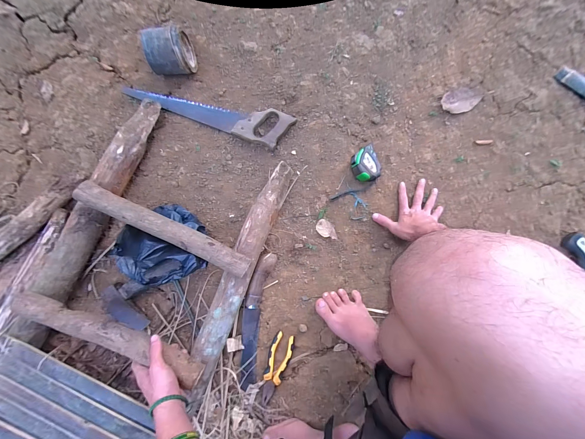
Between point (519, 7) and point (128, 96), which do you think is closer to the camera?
point (128, 96)

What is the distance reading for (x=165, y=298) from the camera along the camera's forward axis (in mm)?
605

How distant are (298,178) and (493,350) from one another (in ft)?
1.783

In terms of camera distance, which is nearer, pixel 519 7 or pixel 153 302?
pixel 153 302

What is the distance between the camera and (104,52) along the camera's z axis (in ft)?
2.085

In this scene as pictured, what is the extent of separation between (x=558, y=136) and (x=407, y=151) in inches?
14.98

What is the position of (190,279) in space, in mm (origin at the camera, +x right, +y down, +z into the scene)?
(-242, 143, 602)

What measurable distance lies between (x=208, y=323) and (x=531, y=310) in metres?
0.531

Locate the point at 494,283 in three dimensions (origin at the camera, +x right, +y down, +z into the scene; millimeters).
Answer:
(103, 33, 130)

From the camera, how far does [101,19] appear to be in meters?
0.642

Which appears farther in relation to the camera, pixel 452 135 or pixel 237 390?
pixel 452 135

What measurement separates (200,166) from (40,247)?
388 mm

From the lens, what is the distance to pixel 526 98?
0.648 m

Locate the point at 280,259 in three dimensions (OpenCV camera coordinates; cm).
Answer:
(-2.8, 9.7, 61.6)

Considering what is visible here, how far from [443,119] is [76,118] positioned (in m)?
0.921

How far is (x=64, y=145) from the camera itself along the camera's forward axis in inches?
24.30

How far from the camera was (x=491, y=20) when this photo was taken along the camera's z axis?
2.266ft

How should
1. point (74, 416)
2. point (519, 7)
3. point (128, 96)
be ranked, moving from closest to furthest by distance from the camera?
point (74, 416) < point (128, 96) < point (519, 7)

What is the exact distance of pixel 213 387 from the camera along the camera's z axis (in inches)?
22.27

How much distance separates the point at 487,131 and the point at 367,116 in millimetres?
318

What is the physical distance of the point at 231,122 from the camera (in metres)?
0.623

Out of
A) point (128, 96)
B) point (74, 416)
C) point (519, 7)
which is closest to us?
point (74, 416)

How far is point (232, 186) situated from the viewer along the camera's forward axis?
0.621m
